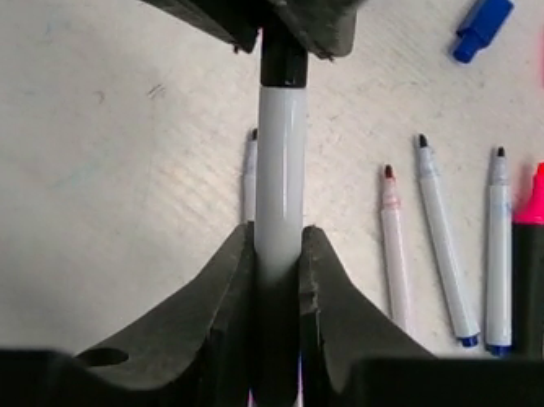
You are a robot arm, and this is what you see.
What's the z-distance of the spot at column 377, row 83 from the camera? 256 millimeters.
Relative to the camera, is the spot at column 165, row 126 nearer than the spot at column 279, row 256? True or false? False.
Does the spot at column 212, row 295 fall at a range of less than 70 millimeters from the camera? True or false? False.
